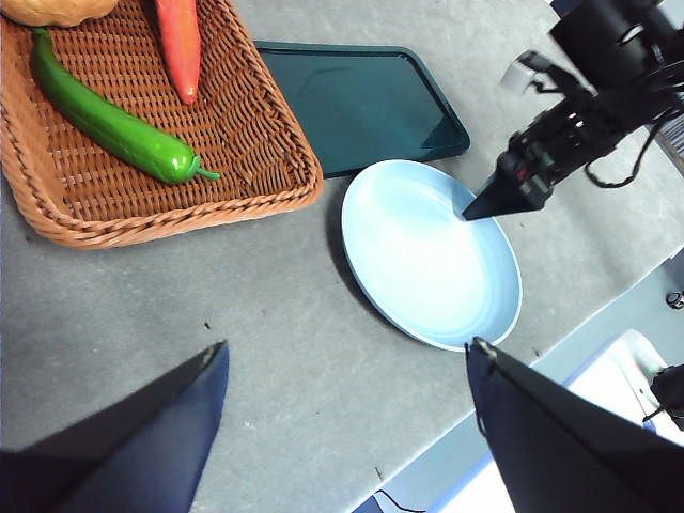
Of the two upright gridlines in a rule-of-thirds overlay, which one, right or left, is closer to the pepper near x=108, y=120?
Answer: left
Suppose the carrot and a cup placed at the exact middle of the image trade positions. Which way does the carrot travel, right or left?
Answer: right
